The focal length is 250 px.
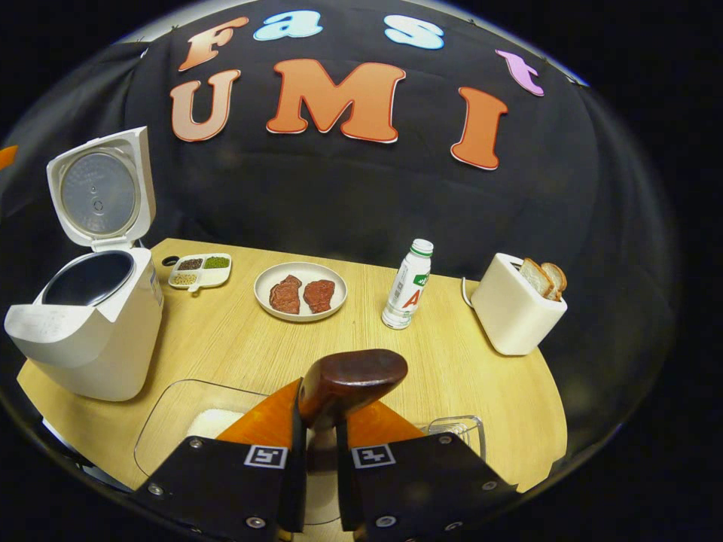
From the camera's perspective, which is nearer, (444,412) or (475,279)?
(444,412)

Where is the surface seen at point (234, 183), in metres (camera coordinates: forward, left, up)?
(0.622, 0.377, 0.313)

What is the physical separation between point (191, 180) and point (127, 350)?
2.197ft

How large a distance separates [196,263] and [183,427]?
20.32 inches

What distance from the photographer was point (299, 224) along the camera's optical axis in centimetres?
71.4

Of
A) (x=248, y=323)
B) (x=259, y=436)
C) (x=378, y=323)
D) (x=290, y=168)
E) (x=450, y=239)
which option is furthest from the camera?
(x=450, y=239)

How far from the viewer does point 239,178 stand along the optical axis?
2.014ft

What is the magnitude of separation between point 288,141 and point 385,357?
693 millimetres

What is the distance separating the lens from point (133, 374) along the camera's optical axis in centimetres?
18.4

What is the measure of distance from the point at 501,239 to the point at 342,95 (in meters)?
0.698

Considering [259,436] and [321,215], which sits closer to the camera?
[259,436]

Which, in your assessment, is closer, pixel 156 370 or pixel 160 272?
pixel 156 370

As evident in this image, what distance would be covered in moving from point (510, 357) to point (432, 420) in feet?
0.853

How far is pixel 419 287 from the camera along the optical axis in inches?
16.65

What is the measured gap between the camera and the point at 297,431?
7.9 centimetres

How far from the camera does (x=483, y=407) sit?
0.309 m

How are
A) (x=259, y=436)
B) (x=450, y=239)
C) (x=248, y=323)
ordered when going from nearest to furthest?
(x=259, y=436) → (x=248, y=323) → (x=450, y=239)

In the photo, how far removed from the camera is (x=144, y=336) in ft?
0.791

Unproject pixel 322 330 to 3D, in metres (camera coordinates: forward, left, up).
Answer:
(0.445, 0.072, -0.129)

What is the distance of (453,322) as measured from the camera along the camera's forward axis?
0.523 meters

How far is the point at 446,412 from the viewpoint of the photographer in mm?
304

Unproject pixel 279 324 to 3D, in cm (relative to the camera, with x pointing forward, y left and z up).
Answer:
(43.5, 15.6, -11.9)

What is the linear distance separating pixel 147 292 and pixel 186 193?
0.541 metres
